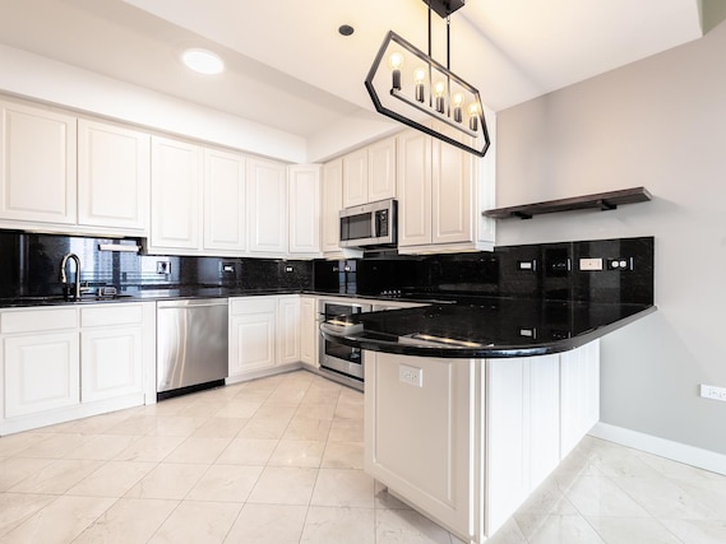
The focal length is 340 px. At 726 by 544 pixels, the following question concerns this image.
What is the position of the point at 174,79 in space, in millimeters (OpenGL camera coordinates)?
(-1569, 1599, -2777)

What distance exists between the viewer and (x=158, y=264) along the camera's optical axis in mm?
3326

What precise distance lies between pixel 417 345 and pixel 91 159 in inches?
125

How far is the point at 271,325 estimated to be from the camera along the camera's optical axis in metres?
3.64

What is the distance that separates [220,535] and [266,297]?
2359 millimetres

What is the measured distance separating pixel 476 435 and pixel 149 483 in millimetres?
1690

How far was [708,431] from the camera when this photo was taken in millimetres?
2018

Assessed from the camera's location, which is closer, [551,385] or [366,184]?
[551,385]

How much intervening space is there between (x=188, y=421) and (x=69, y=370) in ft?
3.10

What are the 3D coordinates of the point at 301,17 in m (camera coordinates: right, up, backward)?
(-0.31, 1.30, -1.73)

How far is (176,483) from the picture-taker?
1.76 metres

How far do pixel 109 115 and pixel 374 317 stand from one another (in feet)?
9.43

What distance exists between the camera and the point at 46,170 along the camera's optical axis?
254cm

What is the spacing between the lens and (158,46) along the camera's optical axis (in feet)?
7.67

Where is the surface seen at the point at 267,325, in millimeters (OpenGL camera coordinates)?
(-1024, -569, -3606)

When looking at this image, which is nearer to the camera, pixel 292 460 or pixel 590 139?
pixel 292 460

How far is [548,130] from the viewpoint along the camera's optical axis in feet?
8.57

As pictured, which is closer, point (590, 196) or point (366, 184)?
point (590, 196)

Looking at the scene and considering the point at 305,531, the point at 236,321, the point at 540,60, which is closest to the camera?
the point at 305,531

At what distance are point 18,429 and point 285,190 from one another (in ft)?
10.1

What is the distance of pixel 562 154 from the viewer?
8.38 feet

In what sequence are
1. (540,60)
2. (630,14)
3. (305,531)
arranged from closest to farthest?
(305,531) < (630,14) < (540,60)

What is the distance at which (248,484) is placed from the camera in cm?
176
